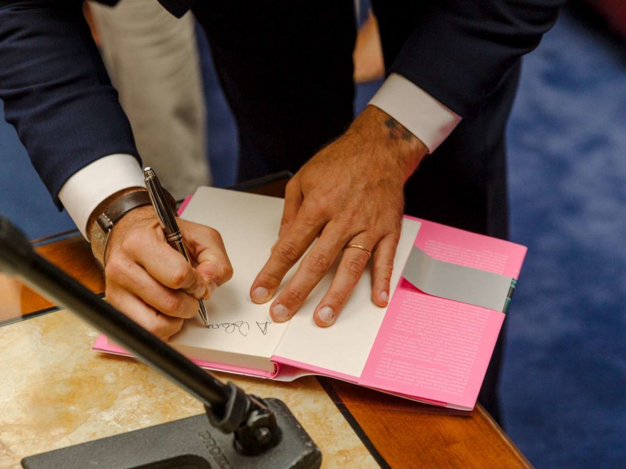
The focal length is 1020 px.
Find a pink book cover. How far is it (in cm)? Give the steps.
Pixel: (419, 329)
Endpoints: (93, 347), (519, 272)
Apparent size = sqrt((519 - 93)**2 + (347 - 272)**2) = 433 px
Physical size ~ 33.2 cm
Distance = focal length * physical size / apparent size = 1020 * 33.2 / 433 = 78.2 cm
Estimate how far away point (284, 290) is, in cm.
80.7
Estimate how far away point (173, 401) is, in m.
0.755
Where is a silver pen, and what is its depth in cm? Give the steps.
Pixel: (168, 223)
Endpoints: (146, 168), (208, 324)
Apparent size = sqrt((208 - 146)**2 + (324 - 168)**2) = 168 px
Physical size ~ 12.9 cm
Distance = focal length * physical size / apparent size = 1020 * 12.9 / 168 = 78.3 cm
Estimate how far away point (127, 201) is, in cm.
85.1
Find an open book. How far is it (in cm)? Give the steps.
Pixel: (363, 334)
Endpoints: (100, 337), (500, 321)
Apparent size = sqrt((500 - 100)**2 + (337 - 321)**2) = 400 px
Physical size ~ 31.3 cm
Distance = focal length * physical size / apparent size = 1020 * 31.3 / 400 = 79.8 cm
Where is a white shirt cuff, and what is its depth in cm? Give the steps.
Pixel: (416, 110)
Endpoints: (382, 85), (449, 134)
Apparent size = sqrt((449 - 382)**2 + (134 - 85)**2) = 83 px
Physical size ~ 7.5 cm
Distance = focal length * physical size / apparent size = 1020 * 7.5 / 83 = 92.2 cm
